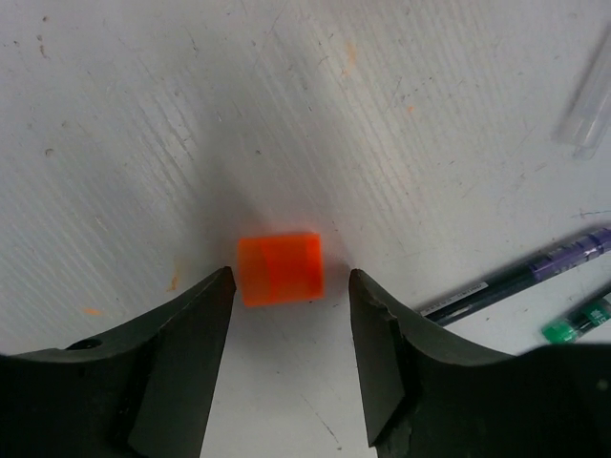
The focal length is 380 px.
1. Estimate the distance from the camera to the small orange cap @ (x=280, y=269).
5.5 inches
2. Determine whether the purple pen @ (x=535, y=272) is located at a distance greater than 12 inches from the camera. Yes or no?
No
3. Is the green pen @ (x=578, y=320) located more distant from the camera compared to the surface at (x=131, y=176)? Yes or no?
Yes
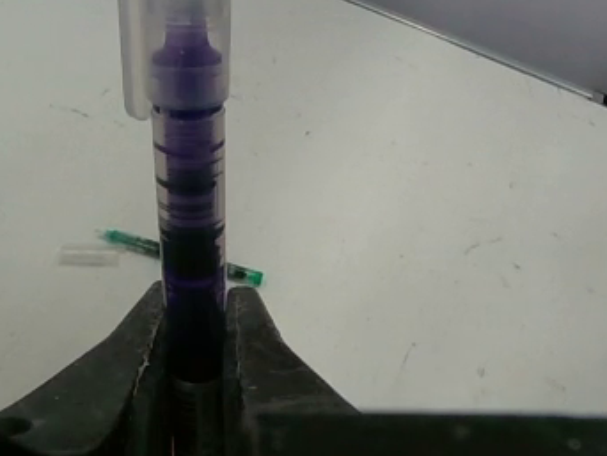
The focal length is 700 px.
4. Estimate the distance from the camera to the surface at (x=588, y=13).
27.3 inches
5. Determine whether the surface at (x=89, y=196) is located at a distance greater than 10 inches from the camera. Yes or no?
Yes
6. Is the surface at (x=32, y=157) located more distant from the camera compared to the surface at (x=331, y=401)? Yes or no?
Yes
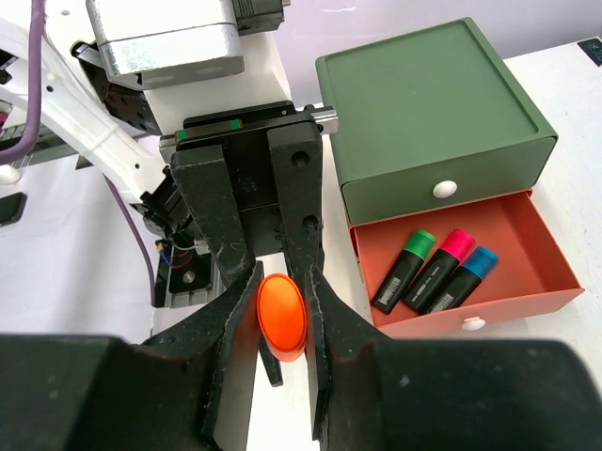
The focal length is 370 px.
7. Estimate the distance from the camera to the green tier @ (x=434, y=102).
14.1 inches
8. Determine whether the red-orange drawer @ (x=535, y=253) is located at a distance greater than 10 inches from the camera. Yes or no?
Yes
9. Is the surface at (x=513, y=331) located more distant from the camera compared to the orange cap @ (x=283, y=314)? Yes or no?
Yes
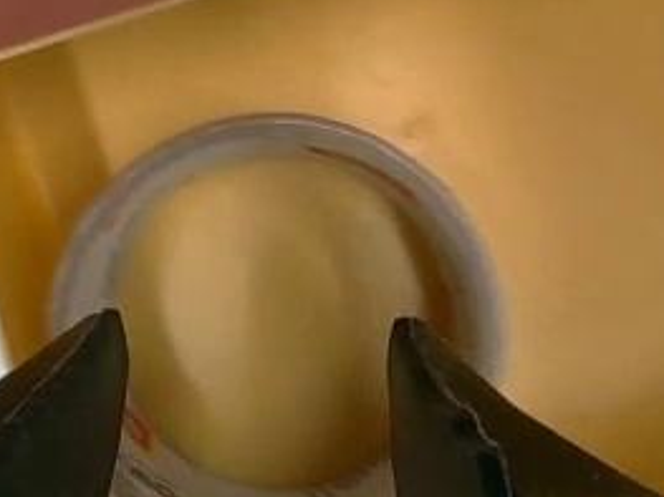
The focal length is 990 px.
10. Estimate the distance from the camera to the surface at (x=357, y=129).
8.4 inches
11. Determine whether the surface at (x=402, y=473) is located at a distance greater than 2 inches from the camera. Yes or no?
Yes
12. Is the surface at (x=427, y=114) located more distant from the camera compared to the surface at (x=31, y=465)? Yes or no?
Yes
